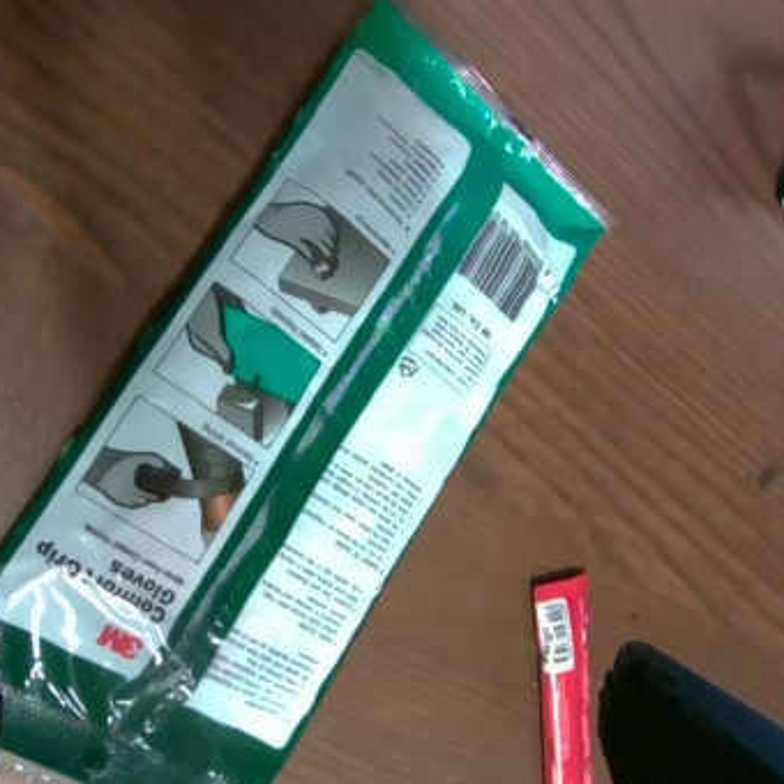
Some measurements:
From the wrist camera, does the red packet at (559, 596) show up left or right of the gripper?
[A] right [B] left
A
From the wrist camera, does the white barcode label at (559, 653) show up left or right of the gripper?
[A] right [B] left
A
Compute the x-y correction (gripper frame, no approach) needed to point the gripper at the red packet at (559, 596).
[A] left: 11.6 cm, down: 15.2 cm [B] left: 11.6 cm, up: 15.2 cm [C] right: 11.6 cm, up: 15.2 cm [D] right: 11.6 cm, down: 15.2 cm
D
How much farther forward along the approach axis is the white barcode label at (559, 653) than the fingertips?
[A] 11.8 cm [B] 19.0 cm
B
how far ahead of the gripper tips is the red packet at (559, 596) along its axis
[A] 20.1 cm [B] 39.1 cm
A
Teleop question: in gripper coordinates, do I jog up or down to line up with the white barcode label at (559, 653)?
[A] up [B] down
B
